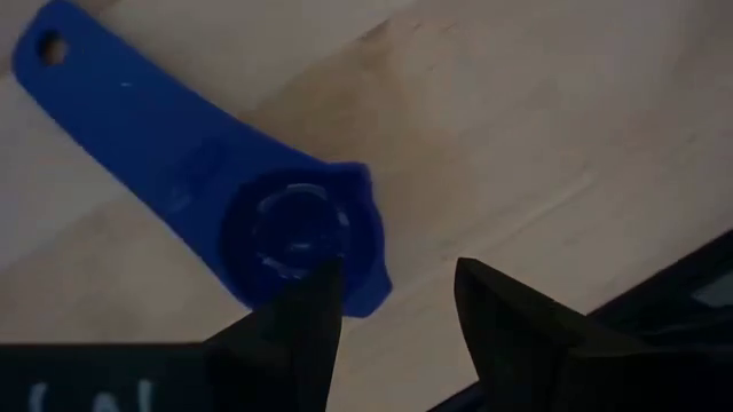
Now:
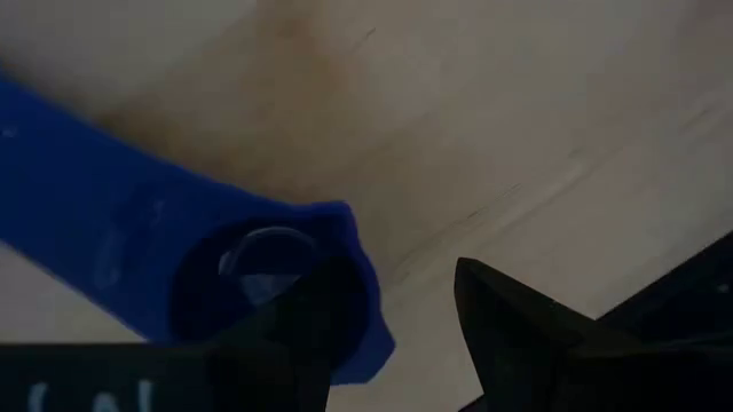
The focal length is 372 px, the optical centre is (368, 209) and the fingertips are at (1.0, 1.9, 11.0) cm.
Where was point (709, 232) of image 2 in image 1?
[691, 242]
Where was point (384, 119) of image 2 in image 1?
[428, 133]
